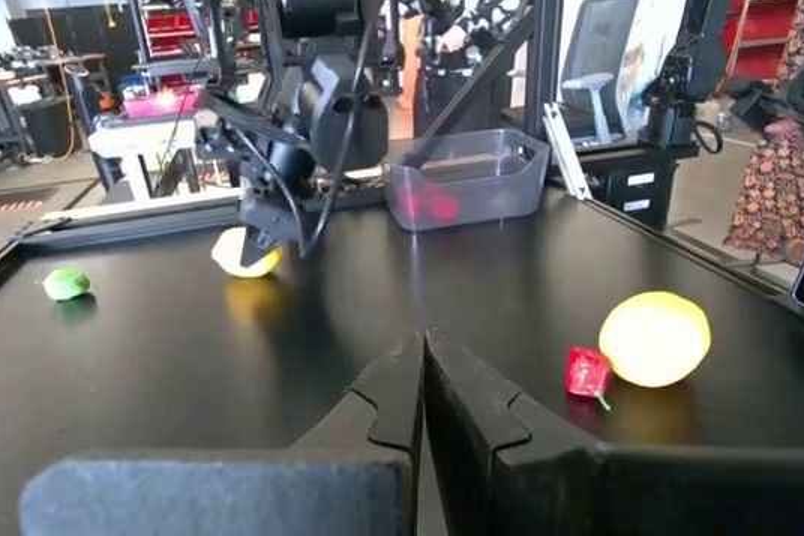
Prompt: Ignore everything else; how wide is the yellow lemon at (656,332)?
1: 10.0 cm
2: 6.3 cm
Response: 2: 6.3 cm

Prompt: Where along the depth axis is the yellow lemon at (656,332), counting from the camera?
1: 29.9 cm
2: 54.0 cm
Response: 1: 29.9 cm

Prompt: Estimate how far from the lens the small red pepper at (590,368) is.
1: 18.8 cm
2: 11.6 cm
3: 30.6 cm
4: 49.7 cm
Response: 3: 30.6 cm

